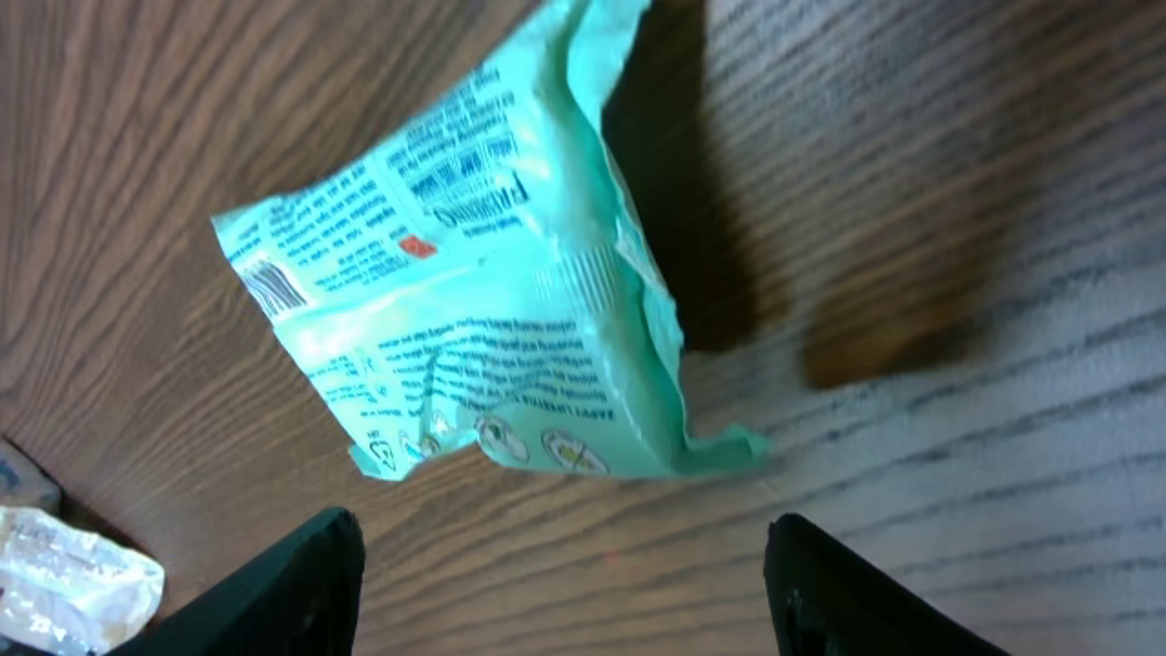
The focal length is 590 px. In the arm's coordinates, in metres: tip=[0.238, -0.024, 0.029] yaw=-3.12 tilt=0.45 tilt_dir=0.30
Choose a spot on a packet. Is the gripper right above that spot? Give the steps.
Packet: at (450, 276)
Going straight down, the gripper lands at: (657, 401)
Error right in the image ≈ -0.027 m
Error up in the image ≈ 0.037 m
Image right, in the arm's axes = (cos(yaw), sin(yaw)) = (cos(-3.12), sin(-3.12)) = (-1.000, -0.022)
Image up, in the arm's axes = (-sin(yaw), cos(yaw)) = (0.022, -1.000)
Move = error right × image right + error up × image up = -0.027 × (-1.000, -0.022) + 0.037 × (0.022, -1.000) = (0.028, -0.036) m
Target = tip + move = (0.238, -0.024) + (0.028, -0.036) = (0.266, -0.060) m
Length of the move = √(0.028² + (-0.036)²) = 0.046 m
Lined up (within 0.02 m)? 0.046 ≥ 0.02, so no
